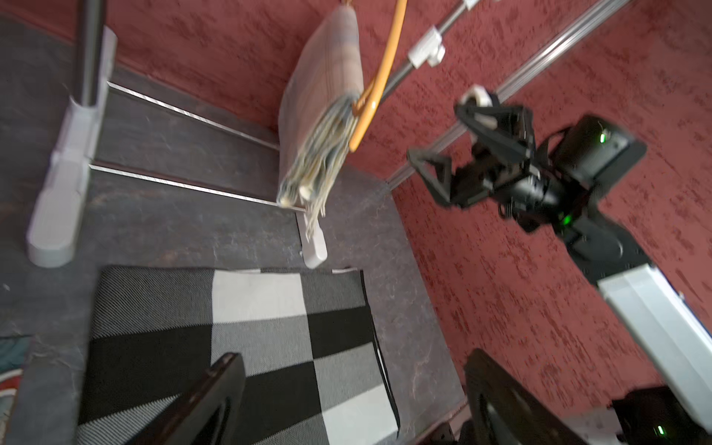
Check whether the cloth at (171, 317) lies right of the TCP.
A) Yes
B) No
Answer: B)
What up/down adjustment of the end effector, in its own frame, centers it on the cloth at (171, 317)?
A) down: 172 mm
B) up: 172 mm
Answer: A)
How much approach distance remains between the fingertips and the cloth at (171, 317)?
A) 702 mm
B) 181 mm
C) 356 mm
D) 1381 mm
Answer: B)
